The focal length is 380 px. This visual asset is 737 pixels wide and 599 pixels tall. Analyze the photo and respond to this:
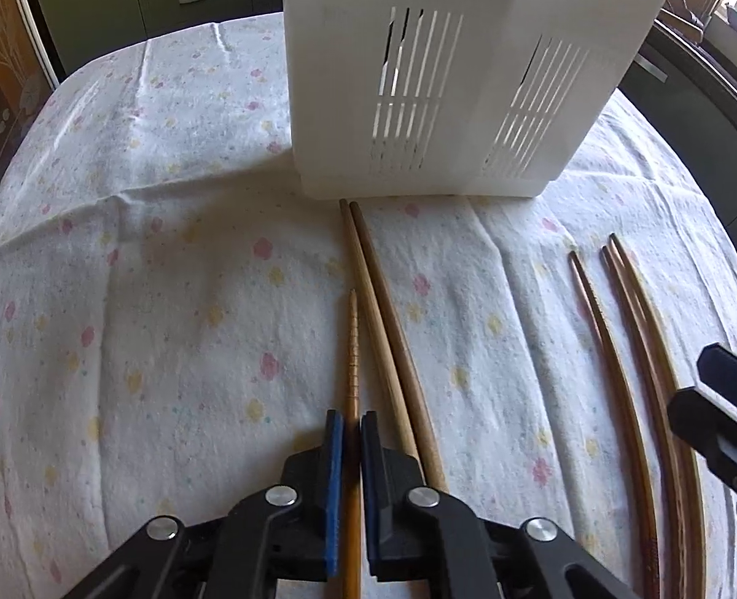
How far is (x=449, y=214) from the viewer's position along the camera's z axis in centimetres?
17.6

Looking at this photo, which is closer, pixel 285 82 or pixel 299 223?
pixel 299 223

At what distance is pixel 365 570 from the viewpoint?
10.3 centimetres

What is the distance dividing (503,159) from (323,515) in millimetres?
159

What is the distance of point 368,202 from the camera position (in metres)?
0.17

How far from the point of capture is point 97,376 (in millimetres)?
121

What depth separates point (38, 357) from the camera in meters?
0.12

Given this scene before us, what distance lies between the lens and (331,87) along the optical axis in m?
0.12

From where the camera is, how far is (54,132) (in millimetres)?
192

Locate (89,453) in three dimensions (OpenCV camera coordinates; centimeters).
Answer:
(-10.7, 5.7, 10.7)

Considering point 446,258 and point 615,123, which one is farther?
point 615,123

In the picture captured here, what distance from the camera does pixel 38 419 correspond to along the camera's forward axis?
10.8cm

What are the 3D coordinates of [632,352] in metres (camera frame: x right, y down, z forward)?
(0.133, 0.023, 0.155)

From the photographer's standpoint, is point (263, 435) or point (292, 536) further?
point (263, 435)

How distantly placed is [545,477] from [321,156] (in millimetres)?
156

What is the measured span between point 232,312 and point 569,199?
0.19 m

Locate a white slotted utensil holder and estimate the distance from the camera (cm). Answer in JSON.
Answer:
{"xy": [451, 64], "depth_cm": 11.1}

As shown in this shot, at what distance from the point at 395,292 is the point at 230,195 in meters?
0.09
